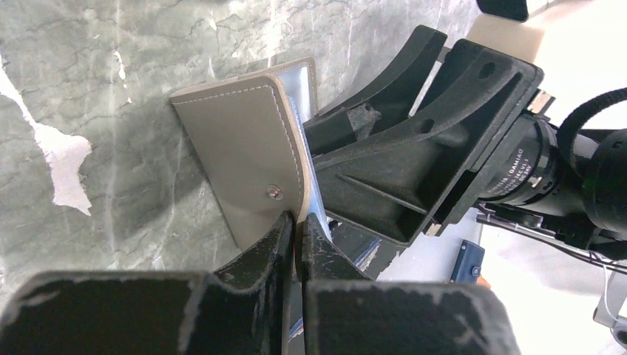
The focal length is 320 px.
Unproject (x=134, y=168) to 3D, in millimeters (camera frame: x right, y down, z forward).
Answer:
(-80, -5, 143)

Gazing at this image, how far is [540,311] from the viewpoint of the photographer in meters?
0.93

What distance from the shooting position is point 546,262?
905mm

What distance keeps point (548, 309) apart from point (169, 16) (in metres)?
1.17

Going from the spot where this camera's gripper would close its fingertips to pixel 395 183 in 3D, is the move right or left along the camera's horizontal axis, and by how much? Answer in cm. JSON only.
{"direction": "right", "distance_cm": 4.9}

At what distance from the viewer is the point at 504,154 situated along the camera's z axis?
154 millimetres

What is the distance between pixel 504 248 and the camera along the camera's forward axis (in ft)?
3.16

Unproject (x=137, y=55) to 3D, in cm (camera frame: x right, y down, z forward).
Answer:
(-7.3, -5.2, 13.3)

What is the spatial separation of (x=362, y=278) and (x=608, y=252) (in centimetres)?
24.4

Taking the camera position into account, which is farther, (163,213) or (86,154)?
(163,213)

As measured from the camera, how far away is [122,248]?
5.80 inches

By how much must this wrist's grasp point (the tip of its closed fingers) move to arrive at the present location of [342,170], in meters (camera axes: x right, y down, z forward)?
(0.021, -0.022, 0.008)

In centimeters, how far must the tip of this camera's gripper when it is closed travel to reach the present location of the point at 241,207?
3.5

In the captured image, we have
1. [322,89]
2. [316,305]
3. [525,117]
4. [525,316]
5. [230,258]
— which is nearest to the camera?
[316,305]

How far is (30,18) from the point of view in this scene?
0.11 meters

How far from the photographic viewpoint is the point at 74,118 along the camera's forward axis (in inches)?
4.80

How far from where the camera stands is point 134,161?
0.467 ft

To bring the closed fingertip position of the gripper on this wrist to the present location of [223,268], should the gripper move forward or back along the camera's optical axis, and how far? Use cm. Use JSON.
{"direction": "back", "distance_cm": 6.6}

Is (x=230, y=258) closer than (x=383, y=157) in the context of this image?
No

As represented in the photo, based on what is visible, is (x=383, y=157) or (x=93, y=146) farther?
(x=383, y=157)

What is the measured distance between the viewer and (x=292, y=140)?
0.395 ft

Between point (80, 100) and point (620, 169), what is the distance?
0.806 ft

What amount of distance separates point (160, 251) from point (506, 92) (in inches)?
6.98

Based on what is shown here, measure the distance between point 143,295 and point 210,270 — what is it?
0.550 feet

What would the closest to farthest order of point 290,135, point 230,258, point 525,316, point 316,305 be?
point 316,305, point 290,135, point 230,258, point 525,316

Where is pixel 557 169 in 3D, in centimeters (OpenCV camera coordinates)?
(14.1, -0.6, 18.2)

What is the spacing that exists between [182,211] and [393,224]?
0.11m
